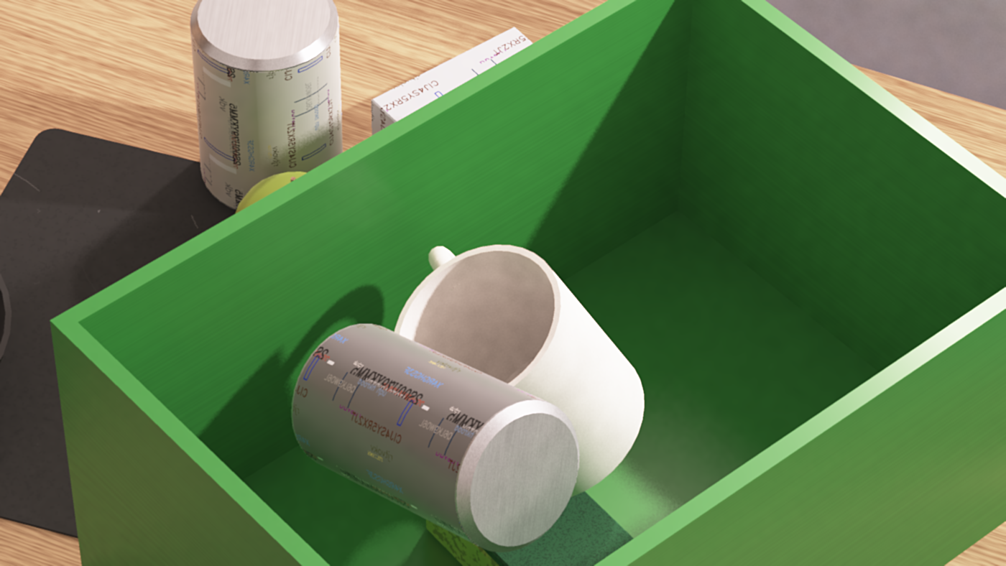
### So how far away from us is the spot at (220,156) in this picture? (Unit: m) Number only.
1.68

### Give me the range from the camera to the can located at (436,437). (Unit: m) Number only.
1.36

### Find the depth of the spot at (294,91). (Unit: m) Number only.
1.64

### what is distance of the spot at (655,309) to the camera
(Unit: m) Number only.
1.66

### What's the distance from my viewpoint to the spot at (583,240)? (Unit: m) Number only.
1.67

